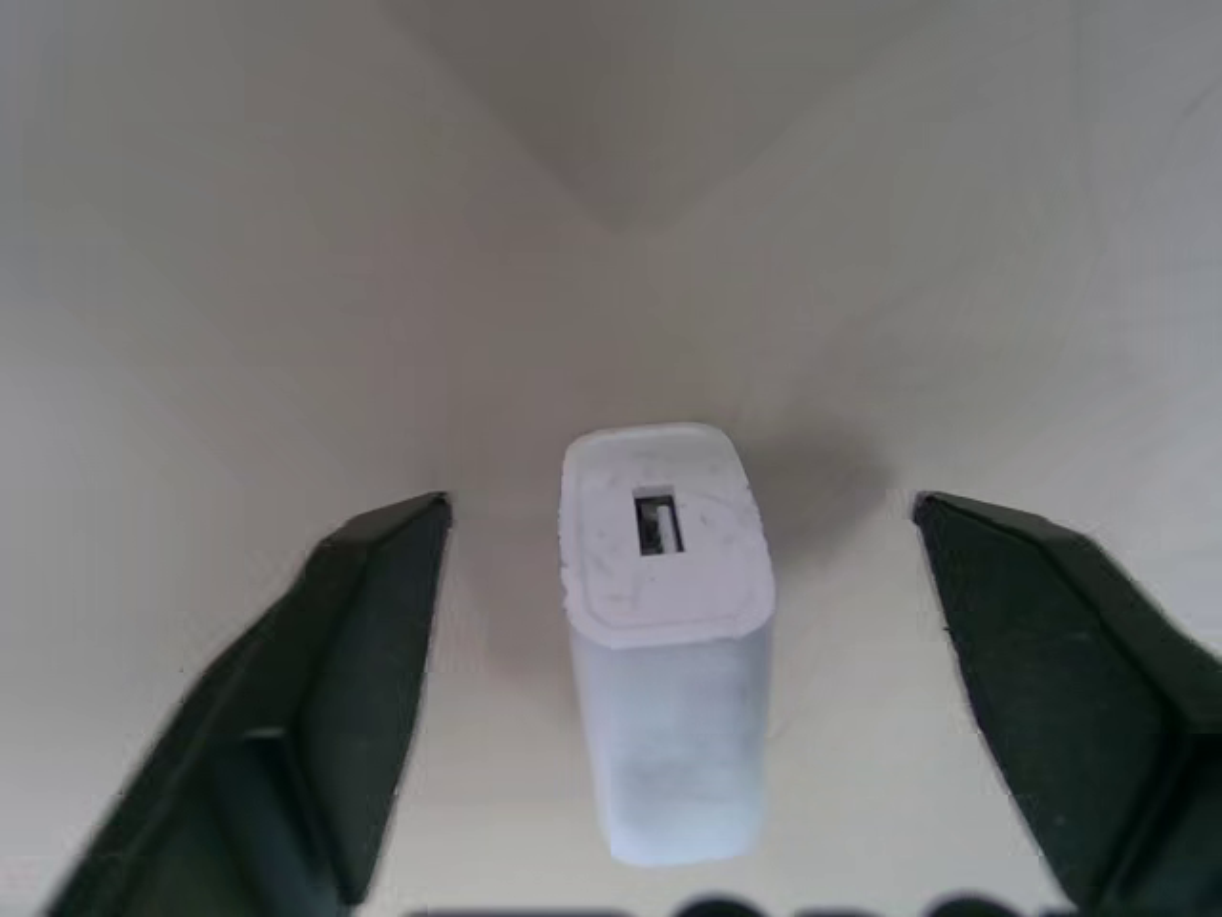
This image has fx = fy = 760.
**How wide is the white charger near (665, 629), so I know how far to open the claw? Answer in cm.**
2.1 centimeters

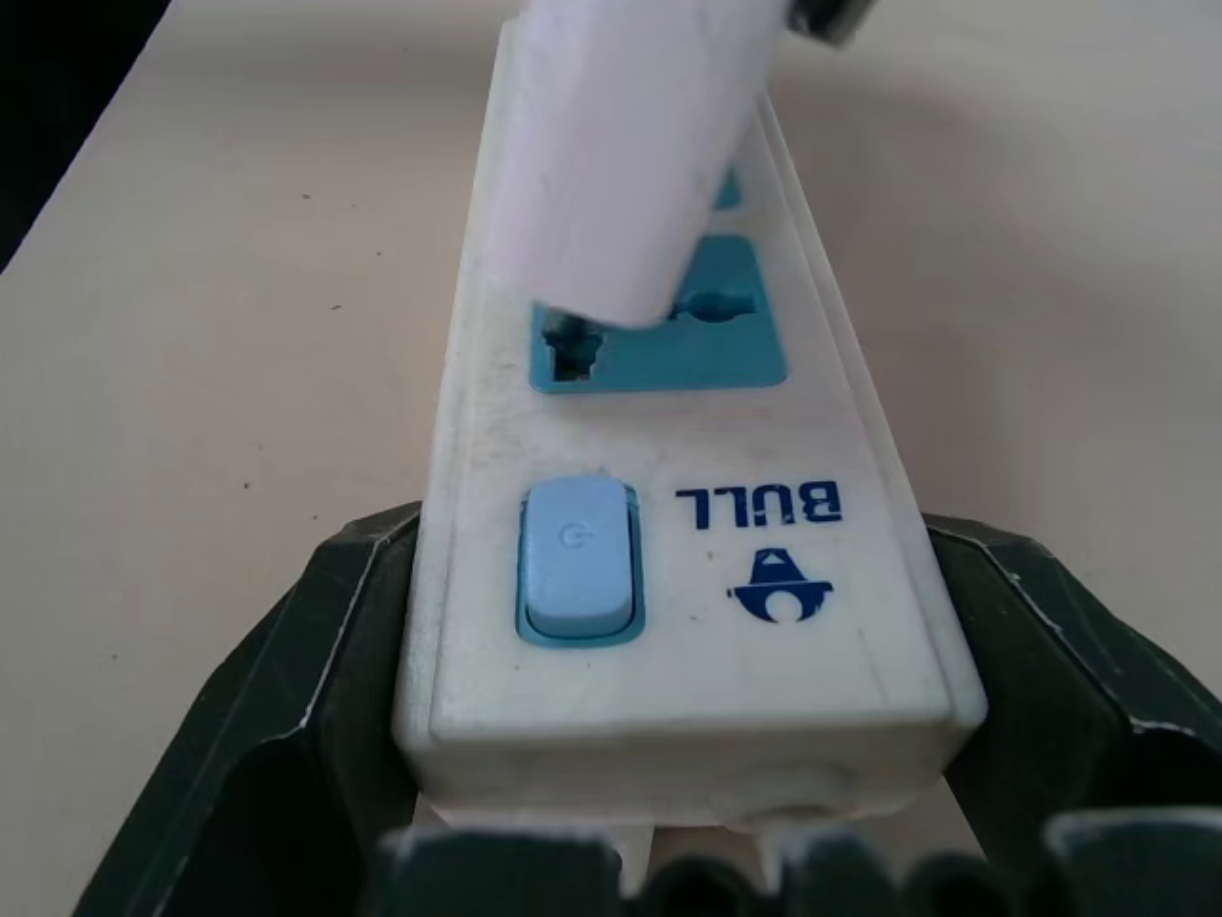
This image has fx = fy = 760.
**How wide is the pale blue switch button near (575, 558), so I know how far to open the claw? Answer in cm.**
1.2 centimeters

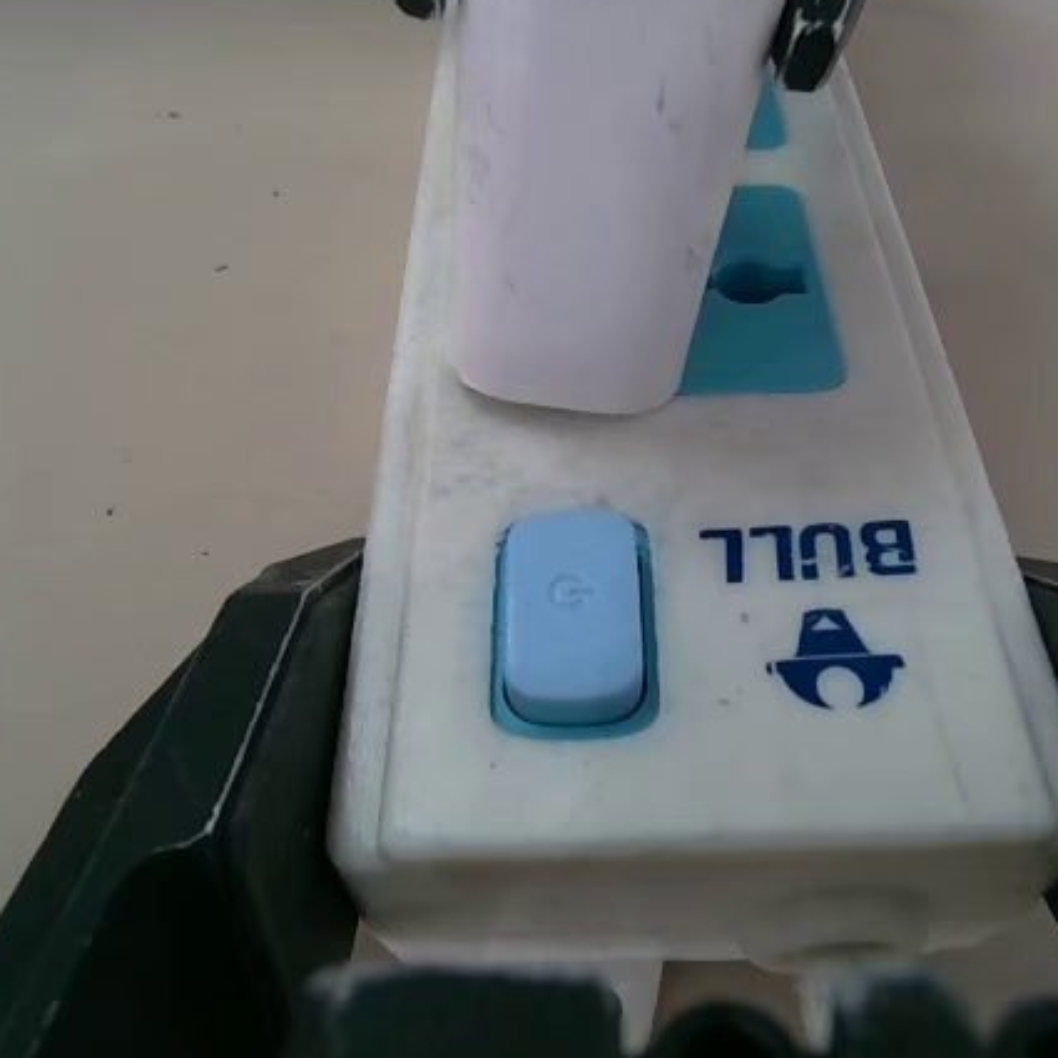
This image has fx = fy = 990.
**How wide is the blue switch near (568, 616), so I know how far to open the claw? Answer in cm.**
1.2 centimeters

